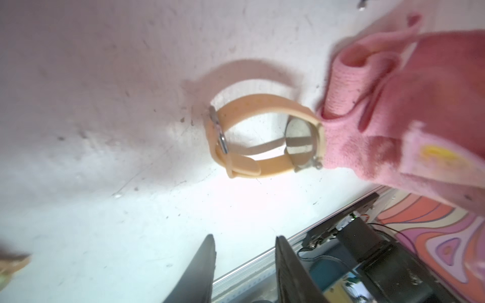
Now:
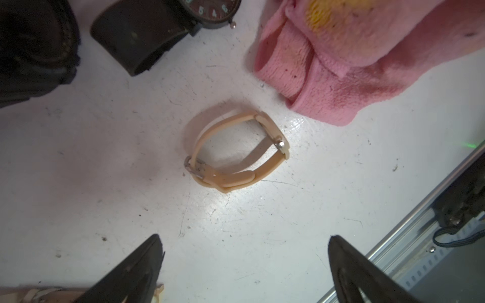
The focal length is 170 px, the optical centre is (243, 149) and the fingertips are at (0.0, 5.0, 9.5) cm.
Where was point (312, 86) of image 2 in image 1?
[349, 121]
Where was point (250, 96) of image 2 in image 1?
[304, 88]
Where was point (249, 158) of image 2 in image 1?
[257, 147]
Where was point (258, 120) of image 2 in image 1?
[319, 132]
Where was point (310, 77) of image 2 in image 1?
[353, 114]
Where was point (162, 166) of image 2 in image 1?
[164, 89]
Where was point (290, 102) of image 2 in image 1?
[324, 116]
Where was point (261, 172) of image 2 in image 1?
[267, 170]
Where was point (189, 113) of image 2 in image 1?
[249, 49]
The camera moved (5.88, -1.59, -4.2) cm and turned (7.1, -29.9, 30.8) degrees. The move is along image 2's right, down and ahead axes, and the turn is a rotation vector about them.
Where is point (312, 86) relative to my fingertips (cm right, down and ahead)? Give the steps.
In image 1: (349, 121)
Lens distortion: small
Without the rotation = (349, 121) rotated by (-7.1, 29.9, -30.8) degrees = (483, 18)
Shift in x = 483 - 312 = 171 px
Pixels from centre = 483 - 243 = 240 px
Depth = (focal length × move right - pixels from centre × move ahead) / shift = (170 × 5.88 - 240 × (-4.2)) / 171 = (999.6 - (-1008)) / 171 = 2007.6 / 171 = 11.7 cm
Right of the camera ≈ 4.8 cm
Down from the camera ≈ -4.1 cm
Offset = (right, down, depth) - fingertips = (4.8, -4.1, 11.7) - (0.0, 5.0, 9.5) = (4.8, -9.1, 2.2) cm
Between the fingers? no
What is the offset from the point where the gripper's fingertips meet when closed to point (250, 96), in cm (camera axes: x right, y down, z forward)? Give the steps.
In image 1: (304, 88)
Lens distortion: small
Without the rotation = (304, 88) rotated by (-7.1, 29.9, -30.8) degrees = (372, 39)
Shift in x = 372 - 250 = 122 px
Pixels from centre = 372 - 243 = 129 px
Depth = (focal length × move right - pixels from centre × move ahead) / shift = (170 × 5.88 - 129 × (-4.2)) / 122 = (999.6 - (-541.8)) / 122 = 1541.4 / 122 = 12.6 cm
Right of the camera ≈ 0.6 cm
Down from the camera ≈ -3.7 cm
Offset = (right, down, depth) - fingertips = (0.6, -3.7, 12.6) - (0.0, 5.0, 9.5) = (0.6, -8.7, 3.1) cm
Between the fingers? no
